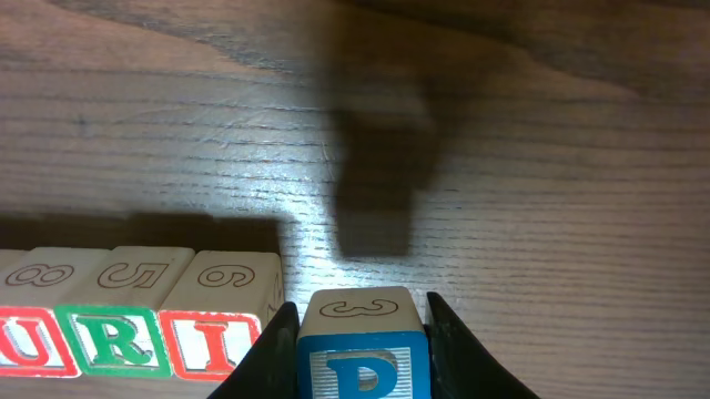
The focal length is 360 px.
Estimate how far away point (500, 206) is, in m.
0.118
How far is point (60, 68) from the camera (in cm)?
10.2
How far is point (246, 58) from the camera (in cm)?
10.0
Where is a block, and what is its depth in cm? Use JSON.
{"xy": [225, 298], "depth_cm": 10.7}
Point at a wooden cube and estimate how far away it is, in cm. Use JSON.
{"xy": [107, 319], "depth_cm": 10.4}
